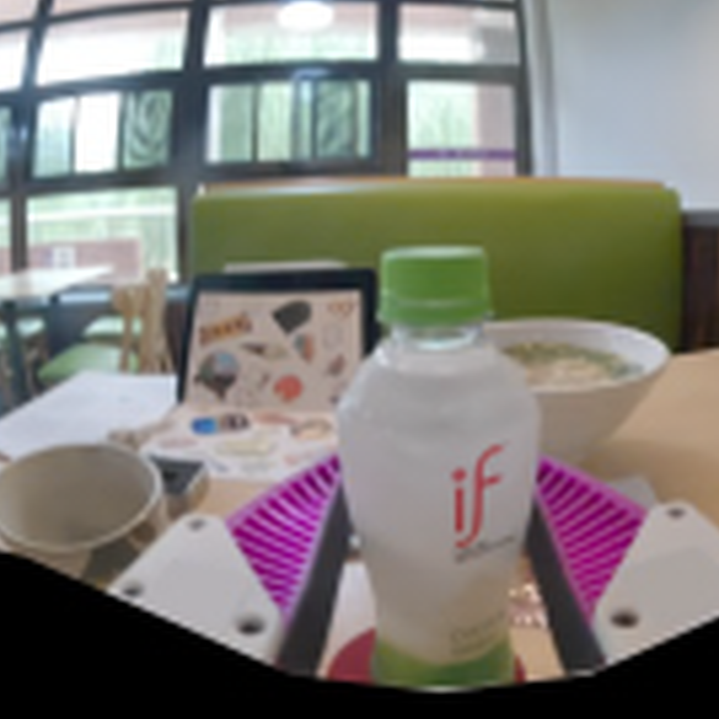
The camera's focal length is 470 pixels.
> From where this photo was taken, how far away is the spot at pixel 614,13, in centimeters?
About 151.7 cm from the camera.
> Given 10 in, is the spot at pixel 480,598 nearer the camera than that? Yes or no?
yes
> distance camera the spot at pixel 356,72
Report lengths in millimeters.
Around 2643 mm.
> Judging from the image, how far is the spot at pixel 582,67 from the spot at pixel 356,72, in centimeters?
Roughly 144.8 cm in a straight line.
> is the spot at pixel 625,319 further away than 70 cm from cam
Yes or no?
yes
